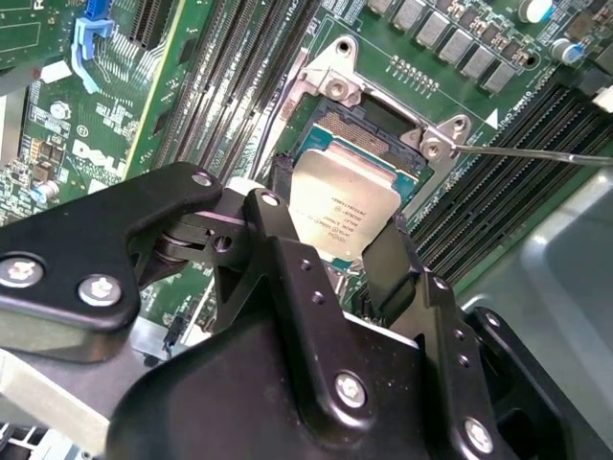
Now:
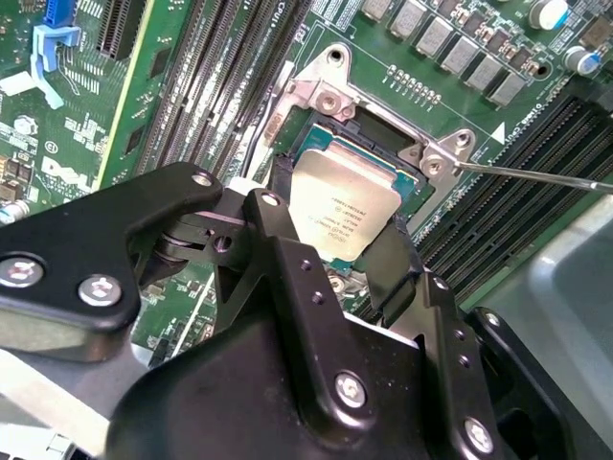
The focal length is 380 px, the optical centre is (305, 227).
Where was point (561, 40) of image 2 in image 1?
[548, 33]
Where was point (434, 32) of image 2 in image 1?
[432, 25]
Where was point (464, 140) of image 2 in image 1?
[460, 125]
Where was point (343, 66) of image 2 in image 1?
[350, 56]
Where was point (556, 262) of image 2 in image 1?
[548, 241]
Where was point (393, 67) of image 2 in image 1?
[395, 57]
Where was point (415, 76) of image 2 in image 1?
[415, 65]
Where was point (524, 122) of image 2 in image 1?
[515, 108]
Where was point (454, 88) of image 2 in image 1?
[451, 77]
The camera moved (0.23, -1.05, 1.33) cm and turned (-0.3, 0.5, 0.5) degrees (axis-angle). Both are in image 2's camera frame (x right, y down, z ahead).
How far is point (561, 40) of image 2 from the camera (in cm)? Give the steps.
Match in image 1: (548, 33)
Lens distortion: small
Corrected for the turn = (548, 33) rotated by (0.3, -0.5, -0.5) degrees = (542, 29)
Disparity in x = 542 − 561 = -19 px
Pixels from centre = 542 − 305 = 237 px
Depth = (focal length × move right − pixels from centre × move ahead) / disparity = (380 × 0.23 − 237 × 1.33) / (-19) = (87.4 − 315.21) / (-19) = -227.81 / (-19) = 12.0 cm
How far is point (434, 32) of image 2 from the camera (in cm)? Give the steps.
Match in image 1: (432, 25)
Lens distortion: small
Corrected for the turn = (432, 25) rotated by (0.3, -0.5, -0.5) degrees = (427, 22)
Disparity in y = 22 − 32 = -10 px
Pixels from centre = 22 − 227 = -205 px
Depth = (focal length × move down − pixels from centre × move ahead) / disparity = (380 × (-1.05) − (-205) × 1.33) / (-10) = (-399 − (-272.65)) / (-10) = -126.35 / (-10) = 12.6 cm
